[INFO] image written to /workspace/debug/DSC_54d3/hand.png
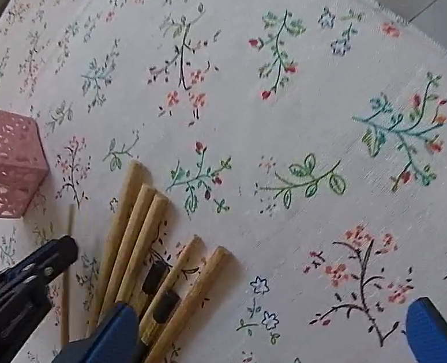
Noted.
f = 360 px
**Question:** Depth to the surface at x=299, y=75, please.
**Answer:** 17.5cm

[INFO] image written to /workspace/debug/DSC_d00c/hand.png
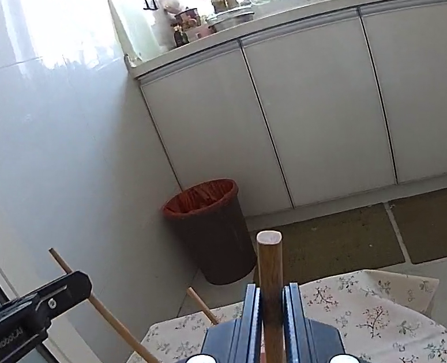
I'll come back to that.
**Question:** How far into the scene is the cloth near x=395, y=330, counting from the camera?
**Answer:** 46.2cm

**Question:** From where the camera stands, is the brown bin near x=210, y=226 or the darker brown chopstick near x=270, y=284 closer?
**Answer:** the darker brown chopstick

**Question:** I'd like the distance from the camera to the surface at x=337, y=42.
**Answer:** 104.5cm

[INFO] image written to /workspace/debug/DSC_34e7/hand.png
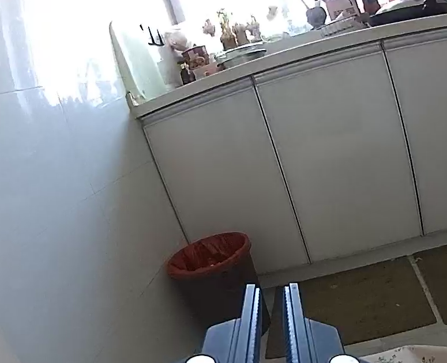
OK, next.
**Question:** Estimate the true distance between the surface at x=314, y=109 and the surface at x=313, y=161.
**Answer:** 16.3cm

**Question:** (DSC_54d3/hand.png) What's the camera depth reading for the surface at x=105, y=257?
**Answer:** 22.4cm

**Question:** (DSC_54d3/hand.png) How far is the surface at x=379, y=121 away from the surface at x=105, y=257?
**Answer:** 18.5cm

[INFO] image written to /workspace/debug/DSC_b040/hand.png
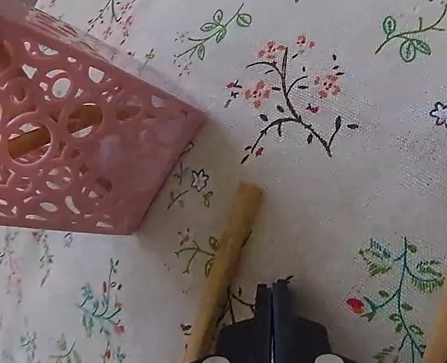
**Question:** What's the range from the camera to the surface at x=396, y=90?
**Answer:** 11.1cm

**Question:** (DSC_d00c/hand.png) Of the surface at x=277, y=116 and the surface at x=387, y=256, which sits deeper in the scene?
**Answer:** the surface at x=277, y=116

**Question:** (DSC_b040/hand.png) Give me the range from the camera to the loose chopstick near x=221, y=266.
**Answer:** 13.6cm

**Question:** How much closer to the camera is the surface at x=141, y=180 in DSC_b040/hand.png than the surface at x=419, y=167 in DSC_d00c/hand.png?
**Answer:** 100.4cm

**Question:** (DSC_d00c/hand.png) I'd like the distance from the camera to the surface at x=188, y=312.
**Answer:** 113.0cm

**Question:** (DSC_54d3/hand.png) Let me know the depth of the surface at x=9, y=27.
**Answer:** 36.1cm

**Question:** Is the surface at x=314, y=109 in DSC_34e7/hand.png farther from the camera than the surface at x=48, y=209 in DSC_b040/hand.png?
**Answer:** yes

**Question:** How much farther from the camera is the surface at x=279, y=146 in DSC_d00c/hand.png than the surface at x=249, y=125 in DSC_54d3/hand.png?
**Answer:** 105.4cm

